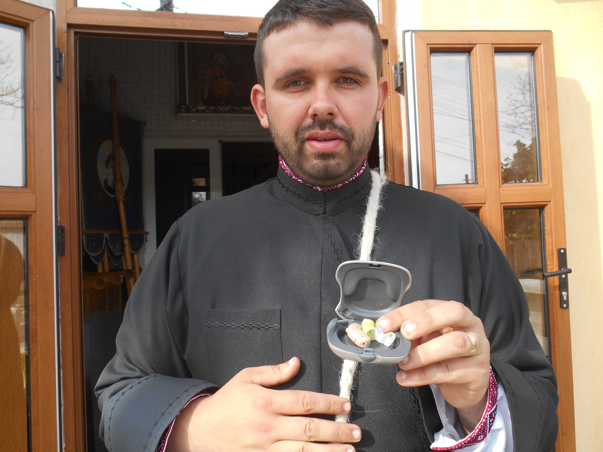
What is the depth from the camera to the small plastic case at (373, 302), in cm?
42.3
